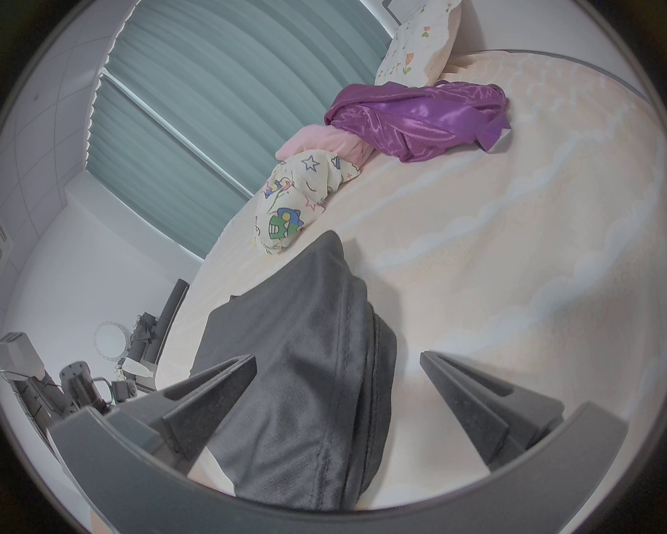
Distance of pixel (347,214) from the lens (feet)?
~0.7 ft.

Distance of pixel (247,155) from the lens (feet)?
~4.4 ft.

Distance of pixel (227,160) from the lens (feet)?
~4.5 ft.

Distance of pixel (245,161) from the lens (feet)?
~4.6 ft.

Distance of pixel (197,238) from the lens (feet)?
~6.9 ft.

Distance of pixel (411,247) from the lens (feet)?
~0.4 ft.

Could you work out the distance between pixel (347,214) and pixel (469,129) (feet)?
~0.5 ft.

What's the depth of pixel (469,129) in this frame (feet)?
~0.4 ft.

